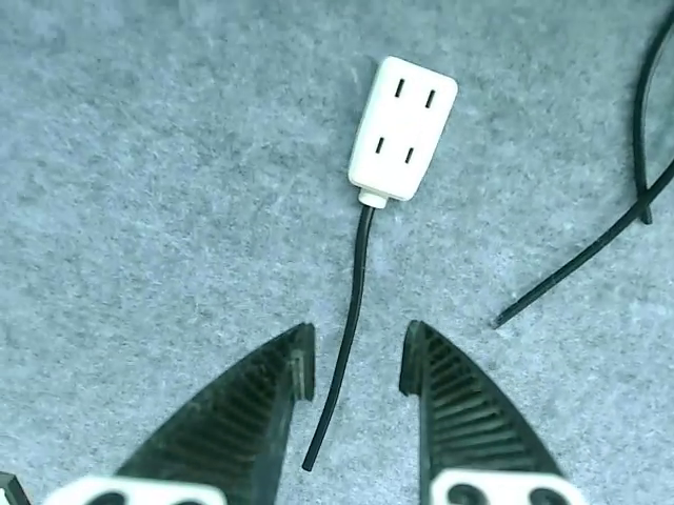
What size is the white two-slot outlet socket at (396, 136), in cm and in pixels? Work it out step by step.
True span ≈ 5.7 cm
Opposite edges: (371, 205), (422, 67)
Apparent span = √((422 − 371)² + (205 − 67)²) = 147 px
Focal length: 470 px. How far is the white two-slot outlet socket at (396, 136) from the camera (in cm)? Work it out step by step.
Distance from the camera = focal length × true span ÷ apparent span = 470 × 5.7 ÷ 147 = 18.2 cm
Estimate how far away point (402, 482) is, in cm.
25.6
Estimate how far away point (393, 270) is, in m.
0.217
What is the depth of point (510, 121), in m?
0.197
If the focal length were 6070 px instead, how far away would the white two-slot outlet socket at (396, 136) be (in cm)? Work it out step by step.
Distance from the camera = focal length × true span ÷ apparent span = 6070 × 5.7 ÷ 147 = 235.4 cm
